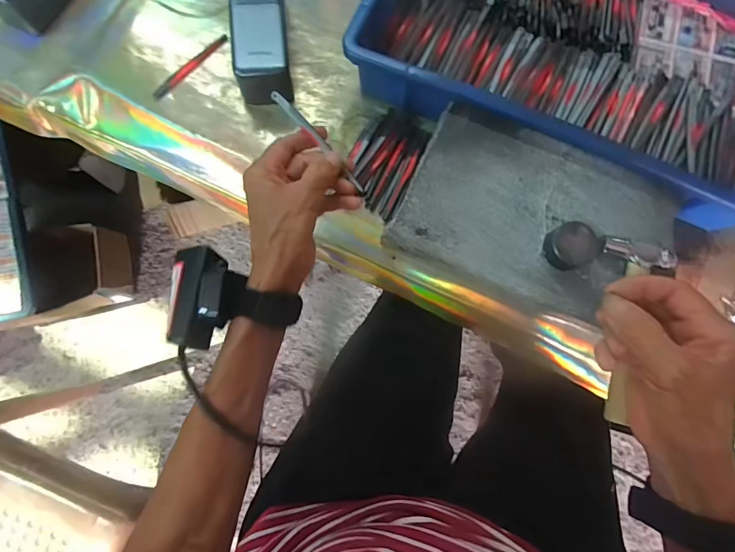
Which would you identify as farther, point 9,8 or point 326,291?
point 326,291

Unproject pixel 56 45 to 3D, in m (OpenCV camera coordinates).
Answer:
(-0.339, -0.251, 0.439)

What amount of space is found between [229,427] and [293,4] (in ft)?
1.457

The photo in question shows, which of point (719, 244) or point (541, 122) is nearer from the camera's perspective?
point (541, 122)

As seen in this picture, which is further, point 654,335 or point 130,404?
point 130,404

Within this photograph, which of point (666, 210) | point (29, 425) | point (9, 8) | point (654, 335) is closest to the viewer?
point (654, 335)

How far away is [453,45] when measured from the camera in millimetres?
412

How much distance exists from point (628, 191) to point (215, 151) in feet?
1.311

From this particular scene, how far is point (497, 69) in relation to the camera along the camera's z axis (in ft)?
1.354

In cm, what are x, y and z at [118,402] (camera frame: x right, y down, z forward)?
(-52.5, 26.6, 85.0)

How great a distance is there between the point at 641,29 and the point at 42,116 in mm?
671

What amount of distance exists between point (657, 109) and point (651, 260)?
16.7cm

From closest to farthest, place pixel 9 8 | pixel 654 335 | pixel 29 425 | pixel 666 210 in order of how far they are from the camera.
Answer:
pixel 654 335 < pixel 666 210 < pixel 9 8 < pixel 29 425

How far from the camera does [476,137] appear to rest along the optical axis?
36.7 centimetres

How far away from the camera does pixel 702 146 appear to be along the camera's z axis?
15.46 inches

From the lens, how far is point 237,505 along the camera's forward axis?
0.284 meters

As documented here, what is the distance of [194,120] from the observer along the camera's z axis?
41.7 cm

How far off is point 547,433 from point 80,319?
0.924m

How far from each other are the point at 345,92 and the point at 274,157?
179mm

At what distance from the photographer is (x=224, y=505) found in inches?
10.50

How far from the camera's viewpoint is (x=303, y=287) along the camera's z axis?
0.948 meters

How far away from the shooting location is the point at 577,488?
0.427 meters

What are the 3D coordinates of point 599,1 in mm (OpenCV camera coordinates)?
(246, -290, 427)
